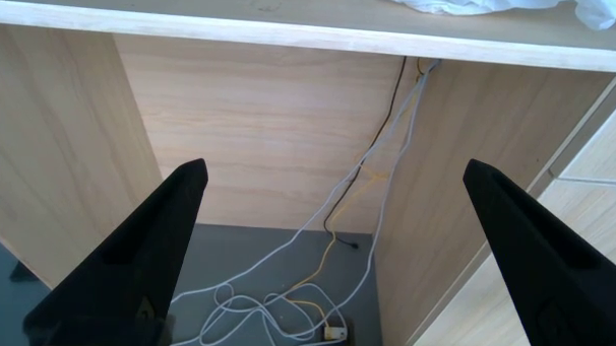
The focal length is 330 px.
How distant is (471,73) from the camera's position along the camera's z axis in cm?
63.5

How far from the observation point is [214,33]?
0.747 feet

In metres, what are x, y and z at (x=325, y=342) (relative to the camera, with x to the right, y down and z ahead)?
(0.058, 0.536, 1.055)

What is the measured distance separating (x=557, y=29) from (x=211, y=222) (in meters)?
1.234

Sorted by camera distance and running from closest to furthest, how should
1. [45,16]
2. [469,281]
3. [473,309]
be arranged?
[45,16] < [469,281] < [473,309]

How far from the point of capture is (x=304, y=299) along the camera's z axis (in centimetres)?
113.8

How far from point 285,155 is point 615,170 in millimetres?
799

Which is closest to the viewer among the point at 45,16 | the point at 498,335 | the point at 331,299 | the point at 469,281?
the point at 45,16

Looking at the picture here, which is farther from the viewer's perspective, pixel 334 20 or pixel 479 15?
pixel 479 15

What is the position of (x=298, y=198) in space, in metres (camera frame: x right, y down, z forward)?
(-0.030, 0.093, 1.196)

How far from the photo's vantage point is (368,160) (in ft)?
3.439

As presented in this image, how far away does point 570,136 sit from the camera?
395 mm

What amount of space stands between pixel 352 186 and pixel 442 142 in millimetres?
439

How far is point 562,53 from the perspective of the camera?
0.738 ft

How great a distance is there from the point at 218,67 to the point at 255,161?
32.2 centimetres

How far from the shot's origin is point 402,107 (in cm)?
90.3

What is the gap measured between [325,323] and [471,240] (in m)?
0.663

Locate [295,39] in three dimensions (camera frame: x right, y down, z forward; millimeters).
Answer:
(-8, -88, 228)

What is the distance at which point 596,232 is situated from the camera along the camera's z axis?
0.460 meters

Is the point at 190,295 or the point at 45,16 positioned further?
the point at 190,295

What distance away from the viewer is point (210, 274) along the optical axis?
46.92 inches

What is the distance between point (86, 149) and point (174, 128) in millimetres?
291

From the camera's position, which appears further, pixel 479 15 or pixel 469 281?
pixel 469 281
